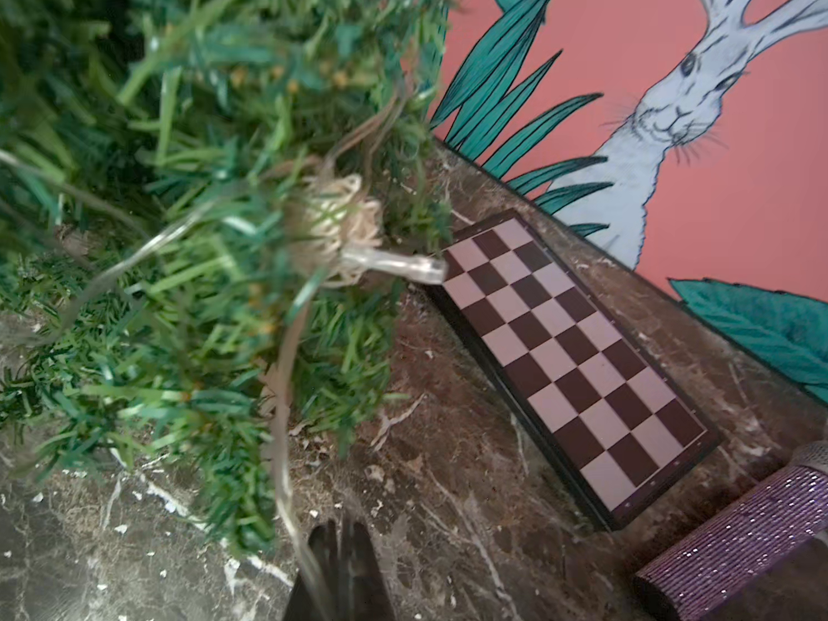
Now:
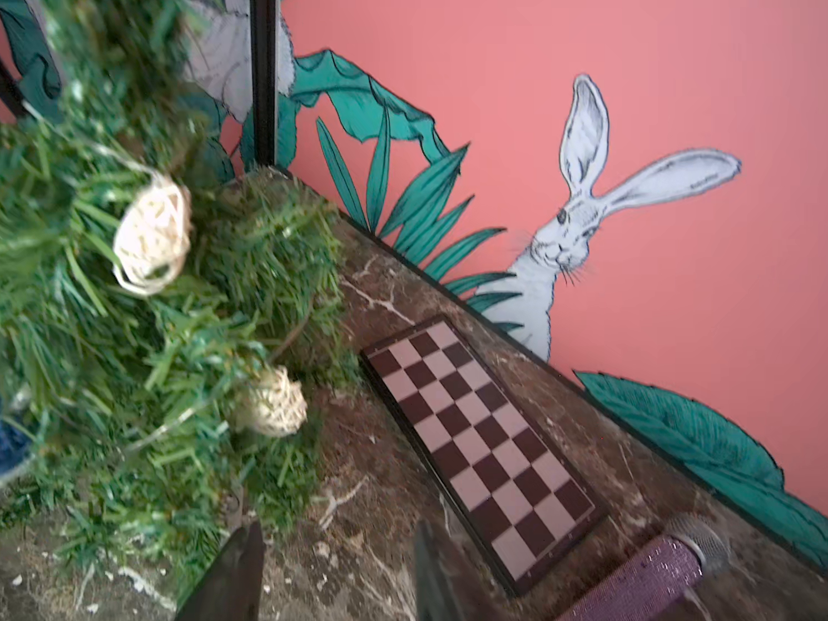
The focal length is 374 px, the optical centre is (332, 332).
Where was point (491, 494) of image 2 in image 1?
[579, 414]
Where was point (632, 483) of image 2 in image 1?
[745, 407]
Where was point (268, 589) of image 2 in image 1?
[315, 514]
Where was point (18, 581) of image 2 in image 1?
[38, 498]
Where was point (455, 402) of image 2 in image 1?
[531, 310]
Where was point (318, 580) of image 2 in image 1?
[373, 506]
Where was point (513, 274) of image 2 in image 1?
[603, 158]
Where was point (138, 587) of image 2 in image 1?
[169, 508]
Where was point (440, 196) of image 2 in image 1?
[514, 58]
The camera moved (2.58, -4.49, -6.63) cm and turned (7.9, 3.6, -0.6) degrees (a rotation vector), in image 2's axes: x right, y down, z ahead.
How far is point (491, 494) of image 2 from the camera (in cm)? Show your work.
In image 1: (579, 414)
Lens distortion: small, but non-square pixels can throw off triangulation
Estimated depth ≈ 39.1 cm
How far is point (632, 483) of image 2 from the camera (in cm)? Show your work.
In image 1: (745, 407)
Lens distortion: small, but non-square pixels can throw off triangulation
Estimated depth ≈ 45.2 cm
